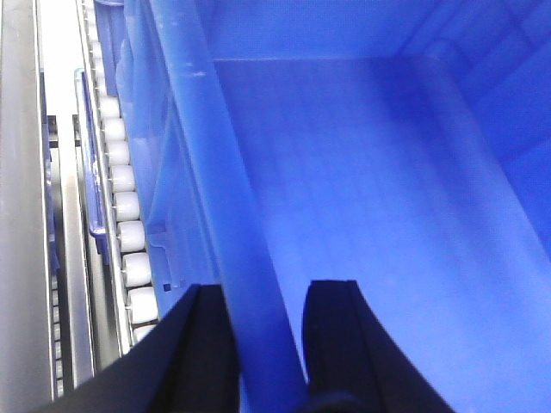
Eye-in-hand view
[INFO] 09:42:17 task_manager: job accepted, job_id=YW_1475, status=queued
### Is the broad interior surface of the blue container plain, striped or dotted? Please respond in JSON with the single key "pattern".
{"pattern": "plain"}

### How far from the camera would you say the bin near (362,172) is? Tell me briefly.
Around 33.8 centimeters.

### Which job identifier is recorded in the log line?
The recorded job identifier is YW_1475.

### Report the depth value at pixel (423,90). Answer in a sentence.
I'd estimate 39.8 centimeters.

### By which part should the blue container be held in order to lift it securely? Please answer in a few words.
Firmly by its rim.

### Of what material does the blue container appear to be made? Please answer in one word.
Plastic

